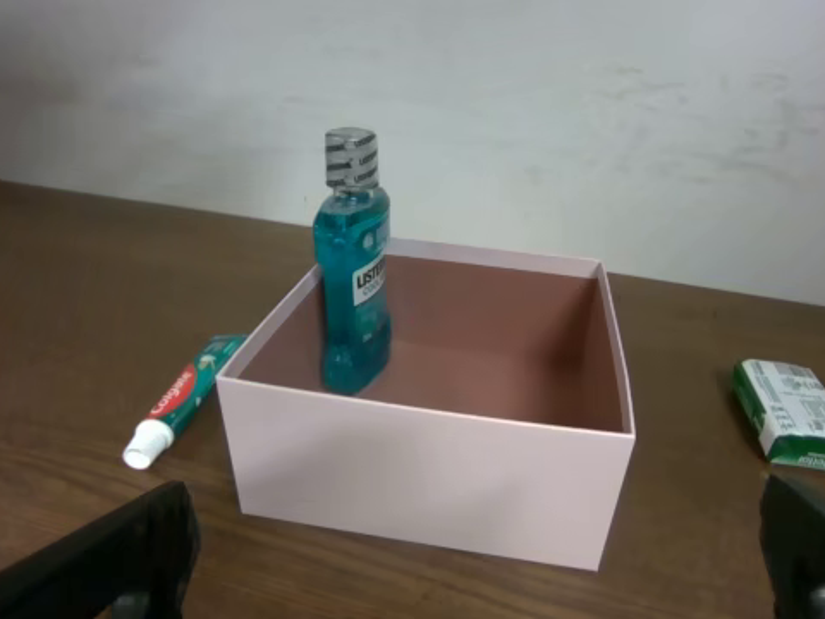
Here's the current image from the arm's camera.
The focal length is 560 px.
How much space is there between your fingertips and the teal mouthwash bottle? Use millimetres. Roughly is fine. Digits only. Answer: 262
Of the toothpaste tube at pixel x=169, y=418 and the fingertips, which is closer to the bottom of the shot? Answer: the fingertips
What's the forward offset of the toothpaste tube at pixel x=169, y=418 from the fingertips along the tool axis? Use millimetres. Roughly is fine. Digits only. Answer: 206
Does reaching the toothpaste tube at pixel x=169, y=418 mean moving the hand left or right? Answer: left
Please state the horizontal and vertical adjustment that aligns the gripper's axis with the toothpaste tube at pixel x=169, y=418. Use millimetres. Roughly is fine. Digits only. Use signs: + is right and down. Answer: (-181, 131)
